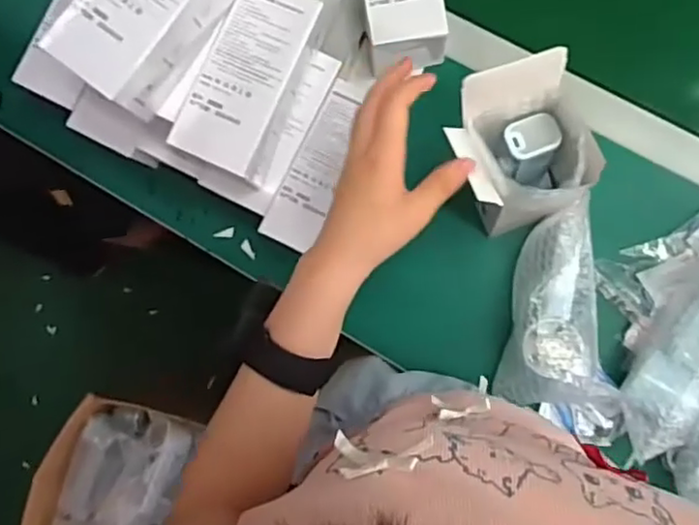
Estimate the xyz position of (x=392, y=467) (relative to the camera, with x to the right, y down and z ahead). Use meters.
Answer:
(0.018, 0.087, 0.278)

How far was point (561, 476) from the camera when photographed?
0.957 ft

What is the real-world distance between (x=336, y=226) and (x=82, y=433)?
2.999ft

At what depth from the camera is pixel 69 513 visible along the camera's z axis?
1.169m

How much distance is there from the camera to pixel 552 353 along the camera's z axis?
1.827 feet

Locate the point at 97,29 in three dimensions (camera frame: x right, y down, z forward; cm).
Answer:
(-18.6, -17.2, 48.4)

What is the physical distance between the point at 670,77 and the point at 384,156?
2.944 feet

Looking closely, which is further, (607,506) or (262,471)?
(262,471)

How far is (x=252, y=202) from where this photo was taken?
1.961 ft

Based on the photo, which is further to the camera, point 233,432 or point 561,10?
point 561,10

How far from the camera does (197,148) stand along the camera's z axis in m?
0.544

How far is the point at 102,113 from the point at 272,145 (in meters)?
0.180

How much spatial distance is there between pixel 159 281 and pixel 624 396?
117.8cm

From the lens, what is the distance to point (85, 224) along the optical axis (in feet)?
4.864

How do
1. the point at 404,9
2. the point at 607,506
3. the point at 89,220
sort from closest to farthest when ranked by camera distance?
the point at 607,506 < the point at 404,9 < the point at 89,220

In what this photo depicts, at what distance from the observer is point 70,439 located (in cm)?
114.2

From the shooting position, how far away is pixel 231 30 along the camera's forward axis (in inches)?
21.48

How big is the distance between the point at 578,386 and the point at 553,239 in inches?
5.04

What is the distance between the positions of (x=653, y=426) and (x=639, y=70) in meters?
0.789

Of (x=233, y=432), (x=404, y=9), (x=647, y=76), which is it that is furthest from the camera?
(x=647, y=76)

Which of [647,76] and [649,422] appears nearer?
[649,422]

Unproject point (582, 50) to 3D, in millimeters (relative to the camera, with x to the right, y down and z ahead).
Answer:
(420, -382, 1150)

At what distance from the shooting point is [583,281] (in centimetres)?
58.1
